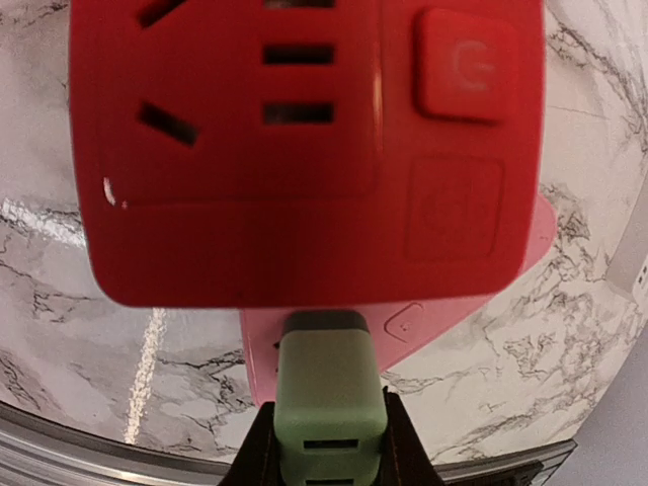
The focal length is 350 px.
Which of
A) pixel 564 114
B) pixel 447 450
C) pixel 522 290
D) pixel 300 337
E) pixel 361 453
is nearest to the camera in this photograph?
pixel 361 453

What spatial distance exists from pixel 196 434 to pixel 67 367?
0.243ft

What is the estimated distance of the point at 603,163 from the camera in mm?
182

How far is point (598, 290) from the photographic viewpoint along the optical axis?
0.228m

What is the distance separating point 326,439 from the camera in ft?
0.235

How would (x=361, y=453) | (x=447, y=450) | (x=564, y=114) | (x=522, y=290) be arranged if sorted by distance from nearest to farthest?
1. (x=361, y=453)
2. (x=564, y=114)
3. (x=522, y=290)
4. (x=447, y=450)

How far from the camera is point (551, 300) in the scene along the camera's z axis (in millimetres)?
205

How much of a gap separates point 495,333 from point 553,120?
13.2 cm

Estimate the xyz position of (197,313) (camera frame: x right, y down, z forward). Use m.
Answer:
(-0.048, 0.030, 0.135)

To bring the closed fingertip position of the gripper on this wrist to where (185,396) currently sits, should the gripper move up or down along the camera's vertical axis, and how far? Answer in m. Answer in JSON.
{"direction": "down", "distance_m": 0.021}

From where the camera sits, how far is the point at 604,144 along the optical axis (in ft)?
0.581

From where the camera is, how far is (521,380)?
0.748 feet

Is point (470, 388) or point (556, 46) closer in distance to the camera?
point (556, 46)

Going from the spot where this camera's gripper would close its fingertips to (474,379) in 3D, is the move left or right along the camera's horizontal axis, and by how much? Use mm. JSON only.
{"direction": "right", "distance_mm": 104}

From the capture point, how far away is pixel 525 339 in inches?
8.24

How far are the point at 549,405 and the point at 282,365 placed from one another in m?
0.330

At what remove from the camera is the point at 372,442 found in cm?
7.2

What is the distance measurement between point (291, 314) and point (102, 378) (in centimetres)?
10.0

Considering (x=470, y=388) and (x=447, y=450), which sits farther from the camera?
(x=447, y=450)

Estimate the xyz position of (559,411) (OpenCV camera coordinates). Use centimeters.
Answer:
(26.8, 18.8, 28.8)

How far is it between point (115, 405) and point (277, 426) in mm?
117

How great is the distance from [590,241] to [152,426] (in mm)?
304

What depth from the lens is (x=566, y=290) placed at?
0.208 meters

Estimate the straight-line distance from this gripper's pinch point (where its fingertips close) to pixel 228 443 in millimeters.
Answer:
102

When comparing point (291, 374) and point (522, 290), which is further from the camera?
point (522, 290)

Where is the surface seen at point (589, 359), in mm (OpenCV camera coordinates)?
(283, 123, 270)

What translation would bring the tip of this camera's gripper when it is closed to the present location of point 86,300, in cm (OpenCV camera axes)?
(-9.4, -2.8, 2.6)
